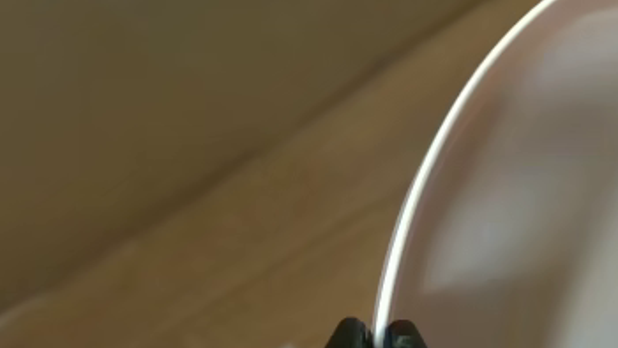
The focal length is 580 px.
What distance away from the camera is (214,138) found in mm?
648

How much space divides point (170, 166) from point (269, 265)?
199 millimetres

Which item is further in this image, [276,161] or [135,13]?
[276,161]

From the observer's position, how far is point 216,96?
1.987 ft

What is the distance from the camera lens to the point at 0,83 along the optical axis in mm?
567

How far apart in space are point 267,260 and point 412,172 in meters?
0.162

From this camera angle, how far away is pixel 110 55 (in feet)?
1.826

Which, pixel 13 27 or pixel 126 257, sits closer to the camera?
pixel 13 27

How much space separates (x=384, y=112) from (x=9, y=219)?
1.505 feet

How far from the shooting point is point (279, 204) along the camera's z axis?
584 mm

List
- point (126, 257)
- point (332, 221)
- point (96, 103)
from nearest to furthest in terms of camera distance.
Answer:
point (332, 221), point (96, 103), point (126, 257)

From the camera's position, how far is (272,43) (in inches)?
22.32

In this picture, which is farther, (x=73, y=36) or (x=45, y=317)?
(x=45, y=317)

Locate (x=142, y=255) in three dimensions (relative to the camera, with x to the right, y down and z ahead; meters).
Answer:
(-0.190, 0.093, 0.697)

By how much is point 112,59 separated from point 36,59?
0.065 m

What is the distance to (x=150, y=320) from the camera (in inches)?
24.08

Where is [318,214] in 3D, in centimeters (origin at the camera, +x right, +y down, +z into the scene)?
(1.1, 3.7, 53.6)

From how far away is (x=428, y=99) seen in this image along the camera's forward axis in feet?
1.723

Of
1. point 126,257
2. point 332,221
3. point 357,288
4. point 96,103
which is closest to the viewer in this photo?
point 357,288

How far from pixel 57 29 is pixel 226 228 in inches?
9.72

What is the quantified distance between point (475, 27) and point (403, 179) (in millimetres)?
174

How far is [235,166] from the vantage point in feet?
2.212

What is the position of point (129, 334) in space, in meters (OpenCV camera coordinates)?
(-0.182, 0.165, 0.623)
